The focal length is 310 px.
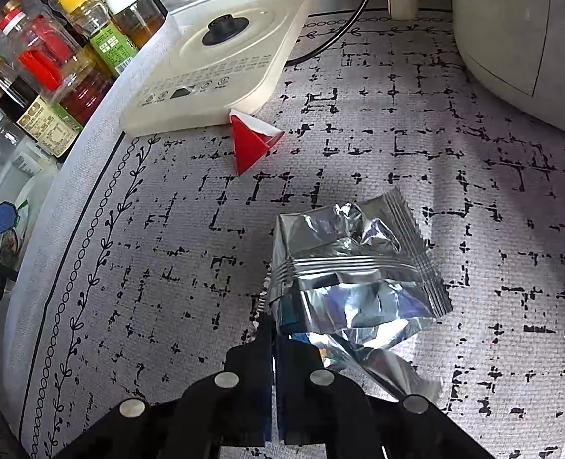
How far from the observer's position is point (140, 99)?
270 millimetres

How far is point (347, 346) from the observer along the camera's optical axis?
4.28 inches

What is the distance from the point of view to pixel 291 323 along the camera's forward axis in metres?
0.107

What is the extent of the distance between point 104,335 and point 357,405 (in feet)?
0.629

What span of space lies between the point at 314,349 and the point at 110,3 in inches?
17.18

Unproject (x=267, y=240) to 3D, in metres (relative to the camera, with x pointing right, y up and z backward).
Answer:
(-0.009, -0.006, -0.177)

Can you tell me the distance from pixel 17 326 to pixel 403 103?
39.2 centimetres

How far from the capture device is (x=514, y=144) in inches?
5.92

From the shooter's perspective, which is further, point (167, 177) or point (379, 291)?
point (167, 177)

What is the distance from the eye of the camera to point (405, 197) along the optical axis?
16.0 cm

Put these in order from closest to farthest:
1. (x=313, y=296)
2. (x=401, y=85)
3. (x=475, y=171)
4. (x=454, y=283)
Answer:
(x=313, y=296) < (x=454, y=283) < (x=475, y=171) < (x=401, y=85)

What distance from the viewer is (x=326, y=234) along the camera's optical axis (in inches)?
4.92

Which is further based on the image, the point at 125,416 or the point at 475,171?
the point at 475,171

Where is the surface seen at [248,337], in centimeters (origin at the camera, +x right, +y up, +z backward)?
(-1.8, -5.7, -15.3)

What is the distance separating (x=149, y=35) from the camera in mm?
319

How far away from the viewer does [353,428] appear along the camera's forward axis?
0.058 meters

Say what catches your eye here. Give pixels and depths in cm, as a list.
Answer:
- folded red paper scrap (251, 140): 18.6 cm
- crumpled silver foil wrapper (359, 267): 11.6 cm
- grey patterned mat (170, 297): 18.1 cm

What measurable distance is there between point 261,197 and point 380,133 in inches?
3.51
